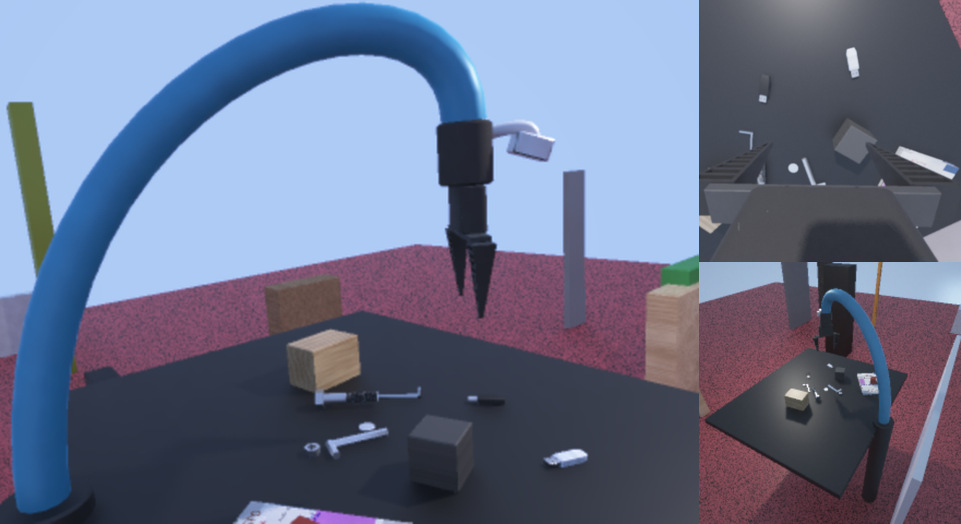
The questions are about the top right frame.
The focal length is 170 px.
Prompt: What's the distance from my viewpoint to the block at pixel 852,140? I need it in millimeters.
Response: 290

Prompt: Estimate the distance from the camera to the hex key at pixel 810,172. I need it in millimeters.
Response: 355

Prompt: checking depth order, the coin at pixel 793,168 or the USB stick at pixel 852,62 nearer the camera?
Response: USB stick

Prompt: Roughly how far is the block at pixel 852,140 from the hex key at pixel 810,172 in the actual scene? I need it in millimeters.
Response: 125

